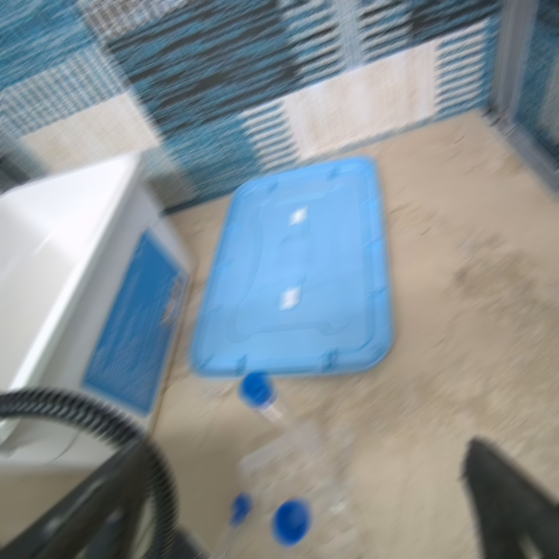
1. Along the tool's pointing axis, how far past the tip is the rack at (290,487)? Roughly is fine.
12 cm
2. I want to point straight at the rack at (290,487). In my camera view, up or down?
Down
